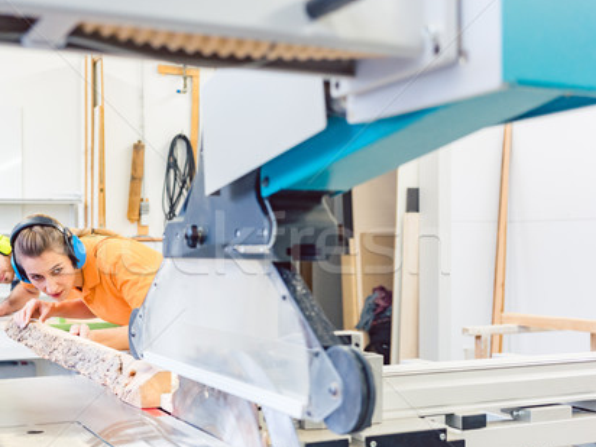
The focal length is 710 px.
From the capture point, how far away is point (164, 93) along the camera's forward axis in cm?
528

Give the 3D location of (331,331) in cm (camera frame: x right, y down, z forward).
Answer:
(4, 14, 90)

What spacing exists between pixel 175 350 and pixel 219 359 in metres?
0.16

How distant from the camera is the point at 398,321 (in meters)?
4.88

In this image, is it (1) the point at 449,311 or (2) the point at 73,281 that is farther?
(1) the point at 449,311

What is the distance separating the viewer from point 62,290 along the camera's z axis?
8.13 feet

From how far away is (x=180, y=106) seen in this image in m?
5.32

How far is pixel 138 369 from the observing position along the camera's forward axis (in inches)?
63.8

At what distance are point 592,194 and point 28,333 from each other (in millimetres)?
3505

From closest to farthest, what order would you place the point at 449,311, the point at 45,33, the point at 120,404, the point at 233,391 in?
the point at 45,33 < the point at 233,391 < the point at 120,404 < the point at 449,311

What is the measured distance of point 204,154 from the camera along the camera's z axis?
1.10 m

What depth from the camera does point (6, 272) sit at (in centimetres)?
300

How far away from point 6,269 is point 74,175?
85.1 inches

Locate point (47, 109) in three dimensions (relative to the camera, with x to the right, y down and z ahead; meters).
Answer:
(-1.80, -0.82, 4.98)

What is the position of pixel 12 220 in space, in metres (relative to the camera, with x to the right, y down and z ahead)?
(-2.02, -0.02, 4.89)

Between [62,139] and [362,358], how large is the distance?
4636 mm

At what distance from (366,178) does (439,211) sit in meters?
3.89

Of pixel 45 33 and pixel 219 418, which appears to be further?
pixel 219 418

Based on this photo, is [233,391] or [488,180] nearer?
[233,391]

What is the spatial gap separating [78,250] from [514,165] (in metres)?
3.45

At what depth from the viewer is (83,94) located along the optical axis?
16.5 ft

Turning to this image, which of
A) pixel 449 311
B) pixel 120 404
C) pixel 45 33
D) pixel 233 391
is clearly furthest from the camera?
pixel 449 311

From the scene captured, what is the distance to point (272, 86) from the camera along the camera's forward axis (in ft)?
3.03
